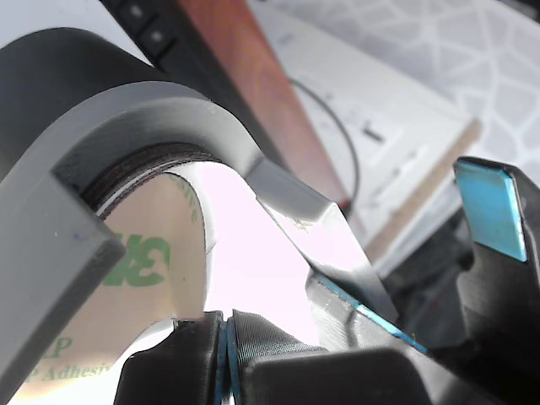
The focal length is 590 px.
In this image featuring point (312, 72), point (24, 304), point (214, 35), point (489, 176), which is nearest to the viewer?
point (24, 304)

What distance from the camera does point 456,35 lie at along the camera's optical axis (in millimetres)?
2034

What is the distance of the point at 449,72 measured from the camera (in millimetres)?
1997

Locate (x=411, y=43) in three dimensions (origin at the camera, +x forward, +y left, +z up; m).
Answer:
(2.019, -0.490, 0.634)

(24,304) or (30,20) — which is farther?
(30,20)

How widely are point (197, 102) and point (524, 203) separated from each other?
3.92 inches

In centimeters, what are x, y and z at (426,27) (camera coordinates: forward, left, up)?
(204.0, -56.1, 71.3)

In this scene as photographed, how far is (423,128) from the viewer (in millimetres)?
1686

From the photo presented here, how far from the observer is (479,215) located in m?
0.174

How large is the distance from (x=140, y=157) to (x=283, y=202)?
34 millimetres

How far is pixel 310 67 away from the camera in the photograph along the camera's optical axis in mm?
1751

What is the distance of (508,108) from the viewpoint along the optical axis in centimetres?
196.2

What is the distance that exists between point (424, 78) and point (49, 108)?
2019 millimetres

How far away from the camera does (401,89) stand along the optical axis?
175.1 cm

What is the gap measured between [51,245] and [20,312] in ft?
0.038

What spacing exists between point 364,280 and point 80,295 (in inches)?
3.53

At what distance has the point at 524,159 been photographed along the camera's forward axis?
190.8cm

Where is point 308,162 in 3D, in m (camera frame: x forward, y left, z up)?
(0.777, -0.039, 0.070)

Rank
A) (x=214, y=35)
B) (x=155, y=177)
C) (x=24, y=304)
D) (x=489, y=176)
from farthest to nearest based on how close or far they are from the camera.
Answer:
(x=214, y=35) → (x=489, y=176) → (x=155, y=177) → (x=24, y=304)

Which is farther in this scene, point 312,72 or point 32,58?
point 312,72

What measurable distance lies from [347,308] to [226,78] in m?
0.462

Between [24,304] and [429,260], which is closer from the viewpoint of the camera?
[24,304]

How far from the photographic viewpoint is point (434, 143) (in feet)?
5.464
